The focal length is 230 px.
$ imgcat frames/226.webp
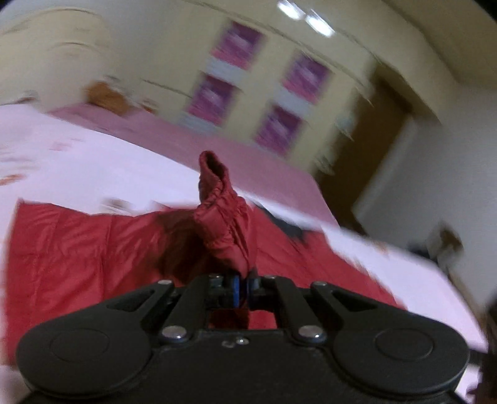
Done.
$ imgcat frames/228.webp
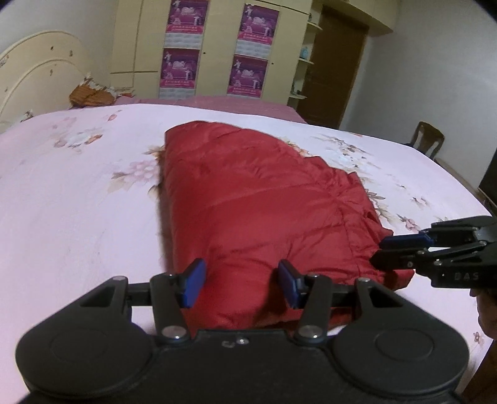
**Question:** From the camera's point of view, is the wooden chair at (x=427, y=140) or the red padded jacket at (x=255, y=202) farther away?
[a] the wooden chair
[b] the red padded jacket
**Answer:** [a]

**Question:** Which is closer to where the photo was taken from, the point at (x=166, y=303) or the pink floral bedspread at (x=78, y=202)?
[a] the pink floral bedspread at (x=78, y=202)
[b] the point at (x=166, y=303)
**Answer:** [b]

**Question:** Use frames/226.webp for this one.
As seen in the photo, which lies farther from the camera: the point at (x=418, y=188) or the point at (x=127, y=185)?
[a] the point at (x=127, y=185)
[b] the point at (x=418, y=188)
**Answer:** [b]

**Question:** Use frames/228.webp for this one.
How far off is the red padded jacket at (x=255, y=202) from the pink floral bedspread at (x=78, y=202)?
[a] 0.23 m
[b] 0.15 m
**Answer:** [a]

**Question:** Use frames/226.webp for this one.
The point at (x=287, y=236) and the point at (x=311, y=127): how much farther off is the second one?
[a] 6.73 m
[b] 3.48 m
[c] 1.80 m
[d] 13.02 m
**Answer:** [c]

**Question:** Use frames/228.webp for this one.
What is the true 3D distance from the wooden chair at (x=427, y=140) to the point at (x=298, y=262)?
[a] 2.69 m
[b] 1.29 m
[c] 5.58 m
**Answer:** [a]

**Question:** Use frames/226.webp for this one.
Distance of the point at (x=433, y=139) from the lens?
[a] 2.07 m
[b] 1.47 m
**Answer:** [a]

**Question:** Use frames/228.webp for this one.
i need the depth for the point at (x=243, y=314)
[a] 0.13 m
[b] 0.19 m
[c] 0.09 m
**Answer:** [a]

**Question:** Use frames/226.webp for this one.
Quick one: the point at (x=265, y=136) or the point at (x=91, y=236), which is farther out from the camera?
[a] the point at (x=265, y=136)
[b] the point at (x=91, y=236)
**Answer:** [a]

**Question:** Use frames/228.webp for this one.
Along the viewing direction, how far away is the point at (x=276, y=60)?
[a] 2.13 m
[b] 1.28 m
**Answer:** [a]

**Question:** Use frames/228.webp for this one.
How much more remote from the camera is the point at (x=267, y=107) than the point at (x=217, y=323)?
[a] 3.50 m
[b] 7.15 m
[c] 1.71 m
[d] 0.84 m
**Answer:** [c]

